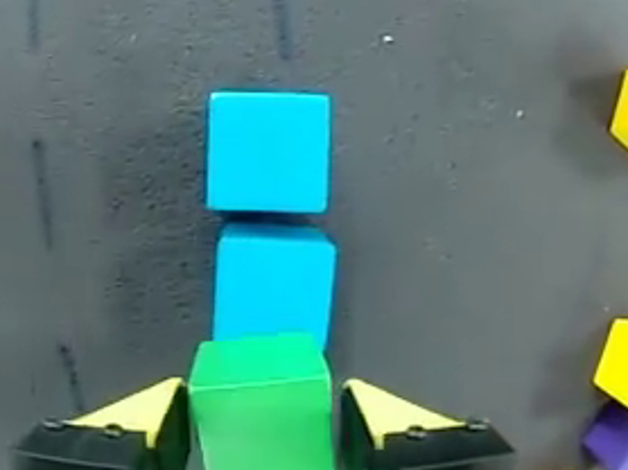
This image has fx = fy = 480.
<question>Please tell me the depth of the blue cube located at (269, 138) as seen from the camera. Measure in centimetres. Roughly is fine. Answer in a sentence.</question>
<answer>Relative to the camera, the blue cube located at (269, 138) sits at a depth of 12 cm.</answer>
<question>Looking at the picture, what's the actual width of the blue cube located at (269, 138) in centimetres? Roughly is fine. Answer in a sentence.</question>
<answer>For the blue cube located at (269, 138), the width is 3 cm.</answer>
